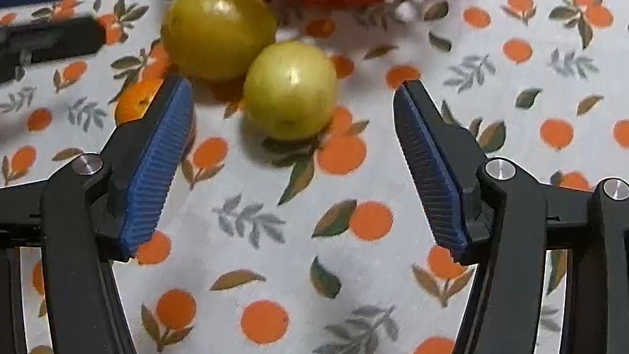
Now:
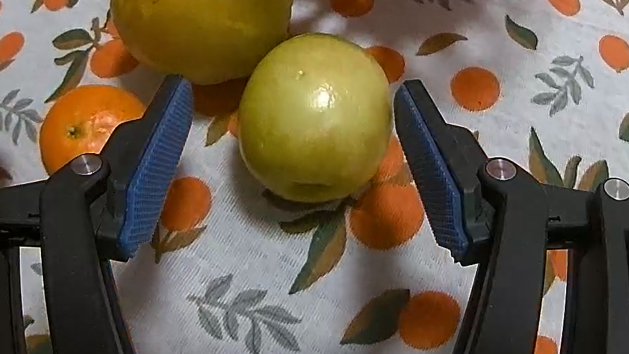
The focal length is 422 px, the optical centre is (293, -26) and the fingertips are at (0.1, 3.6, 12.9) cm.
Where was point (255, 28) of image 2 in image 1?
[253, 39]
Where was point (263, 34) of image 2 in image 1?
[258, 44]
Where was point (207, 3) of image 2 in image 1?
[224, 24]
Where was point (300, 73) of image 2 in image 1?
[278, 58]
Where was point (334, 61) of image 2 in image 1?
[297, 51]
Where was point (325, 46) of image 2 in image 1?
[293, 44]
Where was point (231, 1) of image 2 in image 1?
[238, 23]
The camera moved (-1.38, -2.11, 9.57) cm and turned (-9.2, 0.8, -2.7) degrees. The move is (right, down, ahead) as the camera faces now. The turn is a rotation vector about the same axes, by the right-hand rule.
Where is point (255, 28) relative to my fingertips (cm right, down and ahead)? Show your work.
Same point in image 1: (253, 39)
Lens distortion: small
Corrected for the turn = (253, 39) rotated by (9.2, -0.8, 2.7) degrees = (246, -31)
Disparity in y = -31 - 28 = -59 px
Pixels from centre = -31 - (-26) = -5 px
Depth = (focal length * move down - pixels from centre * move ahead) / disparity = (422 * (-2.11) - (-5) * 9.57) / (-59) = (-890.42 - (-47.85)) / (-59) = -842.57 / (-59) = 14.3 cm
Right of the camera = (x - centre x) * depth / focal length = (255 - 293) * 14.3 / 422 = -1.3 cm
Down from the camera = (y - centre y) * depth / focal length = (28 - (-26)) * 14.3 / 422 = 1.8 cm
From the fingertips = (right, down, depth) - fingertips = (-1.3, 1.8, 14.3) - (0.1, 3.6, 12.9) = (-1.4, -1.8, 1.4) cm
Between the fingers? no
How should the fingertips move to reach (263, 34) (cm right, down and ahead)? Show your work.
Same point in image 1: (258, 44)
Lens distortion: small
Corrected for the turn = (258, 44) rotated by (9.2, -0.8, 2.7) degrees = (251, -26)
Disparity in y = -26 - 34 = -60 px
Pixels from centre = -26 - (-26) = 0 px
Depth = (focal length * move down - pixels from centre * move ahead) / disparity = (422 * (-2.11) - 0 * 9.57) / (-60) = (-890.42 - 0) / (-60) = -890.42 / (-60) = 14.8 cm
Right of the camera = (x - centre x) * depth / focal length = (263 - 293) * 14.8 / 422 = -1.1 cm
Down from the camera = (y - centre y) * depth / focal length = (34 - (-26)) * 14.8 / 422 = 2.1 cm
From the fingertips = (right, down, depth) - fingertips = (-1.1, 2.1, 14.8) - (0.1, 3.6, 12.9) = (-1.2, -1.5, 1.9) cm
Between the fingers? no
